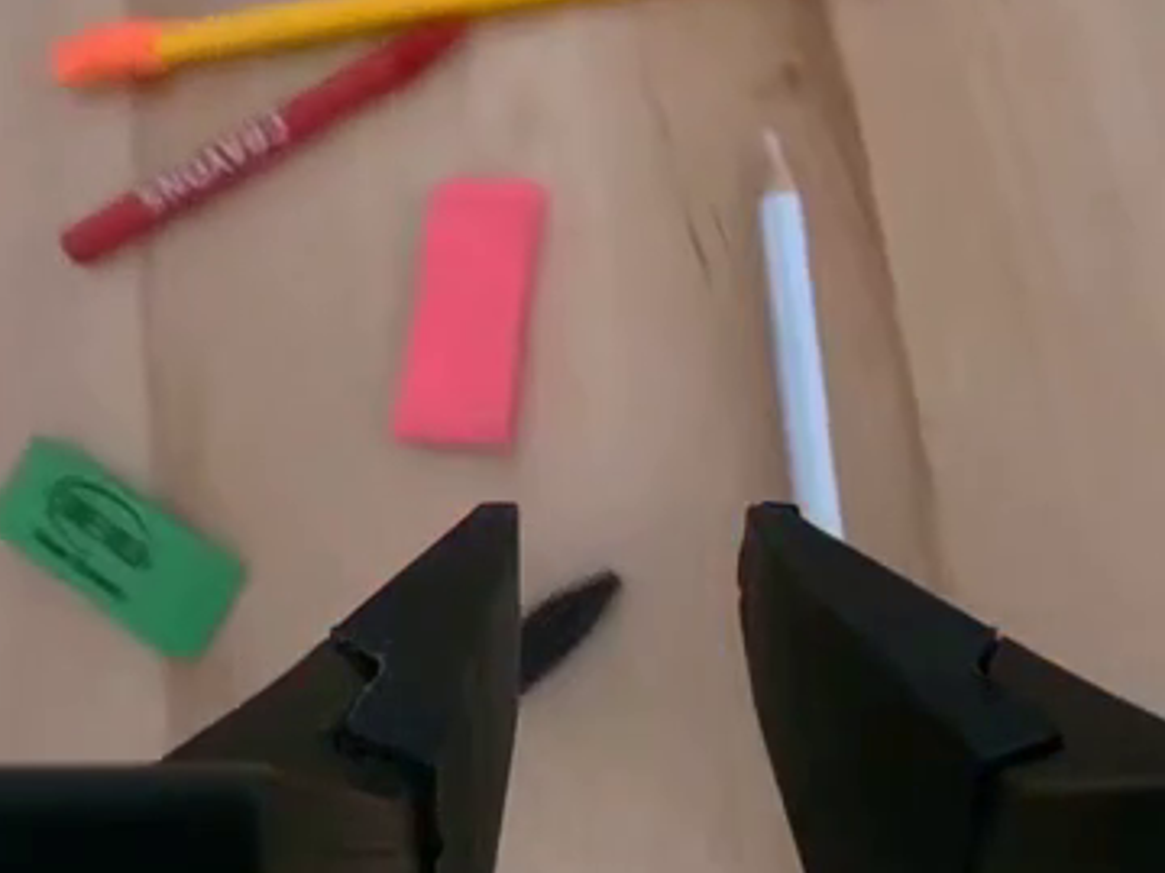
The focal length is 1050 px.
> Ignore everything else; how wide is the eraser at pixel (461, 386), in cm? Answer in a sentence.
The width of the eraser at pixel (461, 386) is 1.9cm.
> Q: distance between the red crayon at pixel (389, 69) and the eraser at pixel (461, 386), in cm? Answer in a sentence.
The red crayon at pixel (389, 69) and the eraser at pixel (461, 386) are 6.4cm apart.
> how long is the eraser at pixel (461, 386)
(Unit: cm) Answer in a sentence.
The maximum extent of the eraser at pixel (461, 386) is roughly 4.9cm.
> What's the z-distance of the red crayon from the camera, in cm? Answer in a sentence.
The scene depth at the red crayon is 20.1cm.
